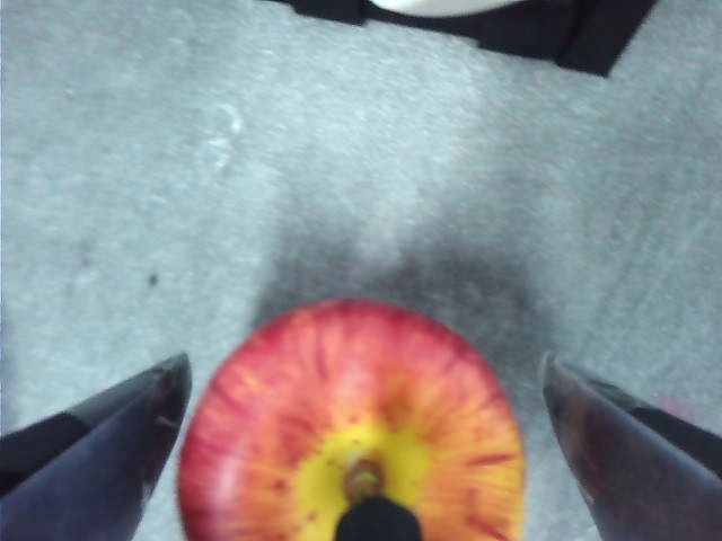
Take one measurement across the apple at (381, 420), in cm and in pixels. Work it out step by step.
True span ≈ 5.9 cm
Endpoints: (193, 420), (514, 420)
Apparent span = 514 - 193 = 321 px
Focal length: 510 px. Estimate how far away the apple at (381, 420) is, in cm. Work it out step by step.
Distance = focal length * true span / apparent span = 510 * 5.9 / 321 = 9.4 cm
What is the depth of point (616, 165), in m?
0.155
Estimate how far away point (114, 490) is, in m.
0.097
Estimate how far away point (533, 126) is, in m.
0.159
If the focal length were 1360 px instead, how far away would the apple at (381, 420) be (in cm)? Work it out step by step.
Distance = focal length * true span / apparent span = 1360 * 5.9 / 321 = 25.0 cm
